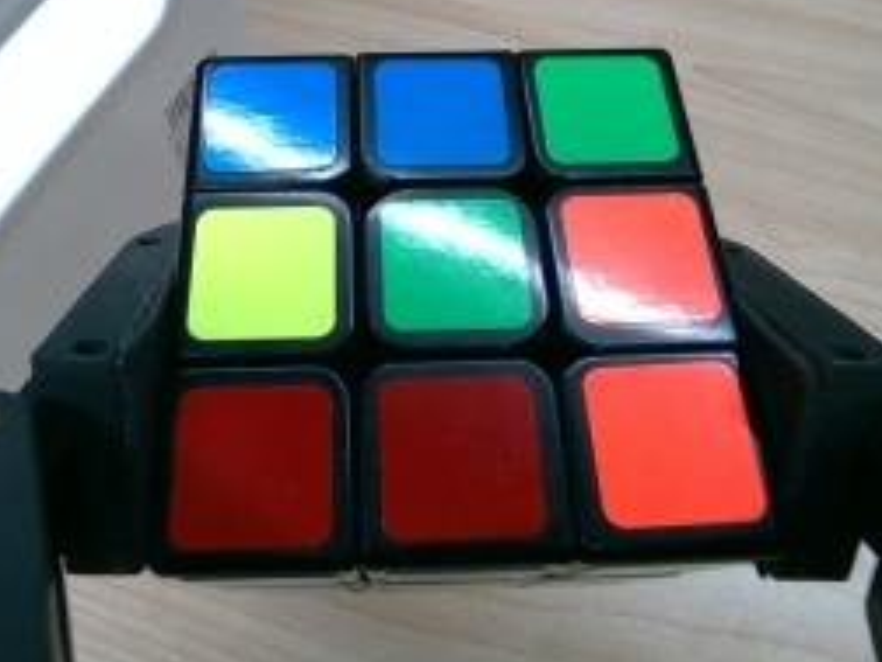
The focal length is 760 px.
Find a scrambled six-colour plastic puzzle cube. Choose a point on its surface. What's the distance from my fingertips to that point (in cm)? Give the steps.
Where the fingertips would meet: pixel (429, 296), depth: about 11.2 cm
Scrambled six-colour plastic puzzle cube: pixel (456, 401), depth: about 7.2 cm
Forward = object depth - fingertip depth = 7.2 - 11.2 = -4.0 cm
Right of the fingertips: about -0.1 cm
Down from the fingertips: about 0.8 cm
Straight-line distance = sqrt(forward^2 + right^2 + down^2) = sqrt((-4.0)^2 + (-0.1)^2 + 0.8^2) = 4.1 cm
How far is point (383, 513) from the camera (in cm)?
6.8
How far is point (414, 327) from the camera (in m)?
0.08
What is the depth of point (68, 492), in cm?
7.0
